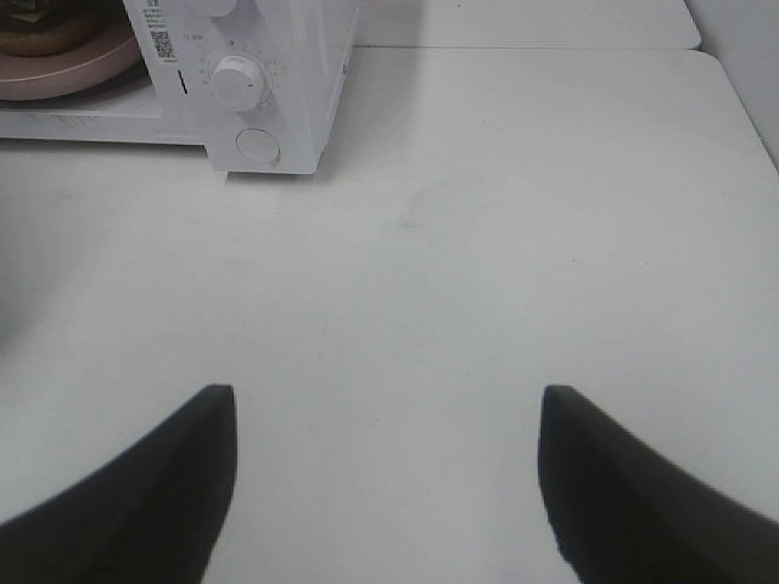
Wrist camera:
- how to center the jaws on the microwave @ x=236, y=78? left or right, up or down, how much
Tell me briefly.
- Go 10.4 cm to the left and 4.3 cm up.
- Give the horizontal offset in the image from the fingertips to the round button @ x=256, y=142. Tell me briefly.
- I'd say 10.2 cm to the left.
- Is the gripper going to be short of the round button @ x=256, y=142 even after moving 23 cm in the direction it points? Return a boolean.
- True
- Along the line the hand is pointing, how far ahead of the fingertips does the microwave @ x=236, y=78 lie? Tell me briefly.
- Close to 36.5 cm.
